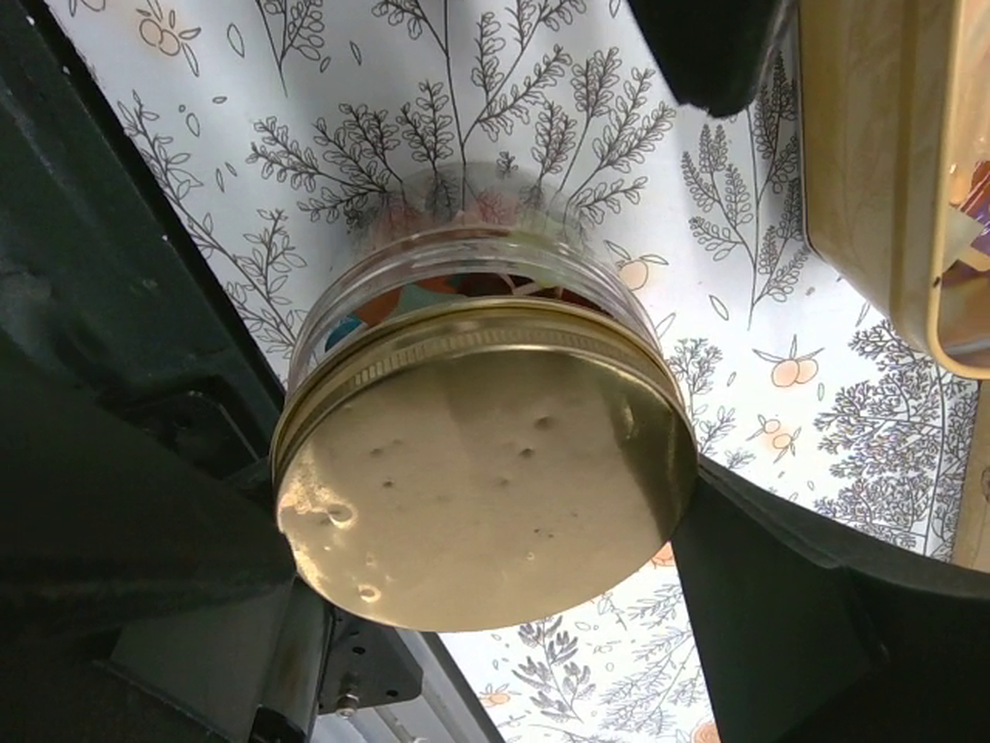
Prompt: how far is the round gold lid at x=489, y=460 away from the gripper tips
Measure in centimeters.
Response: Around 3.9 cm, I'd say.

